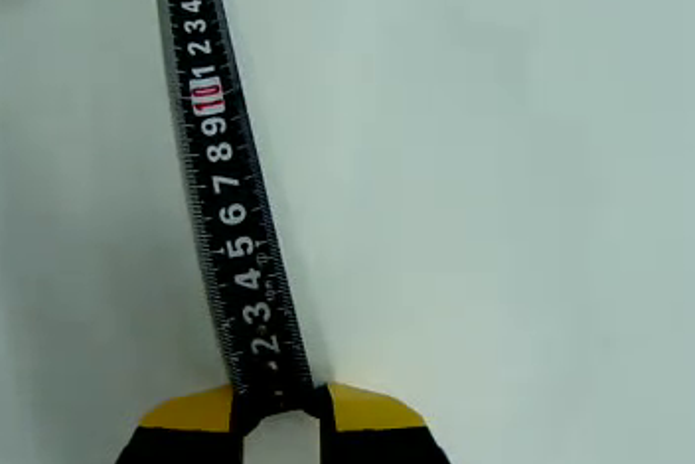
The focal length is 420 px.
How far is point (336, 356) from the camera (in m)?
0.127
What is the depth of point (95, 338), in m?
0.130
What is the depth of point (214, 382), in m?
0.126
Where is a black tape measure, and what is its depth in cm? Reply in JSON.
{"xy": [237, 249], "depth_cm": 12.0}
